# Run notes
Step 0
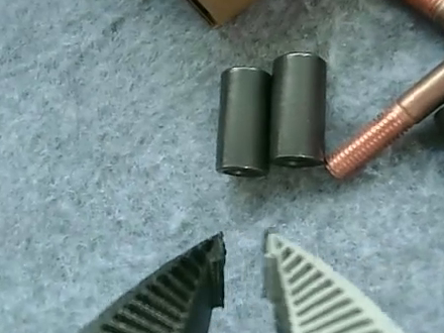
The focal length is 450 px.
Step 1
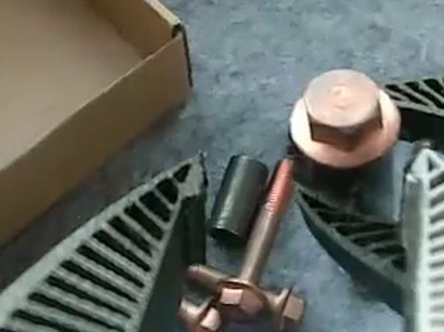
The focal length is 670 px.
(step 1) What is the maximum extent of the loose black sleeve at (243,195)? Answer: 3.7 cm
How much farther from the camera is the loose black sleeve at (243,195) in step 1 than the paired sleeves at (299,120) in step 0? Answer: 13.3 cm
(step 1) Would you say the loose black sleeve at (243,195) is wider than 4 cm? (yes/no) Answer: no
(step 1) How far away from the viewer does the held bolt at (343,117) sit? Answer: 12.3 cm
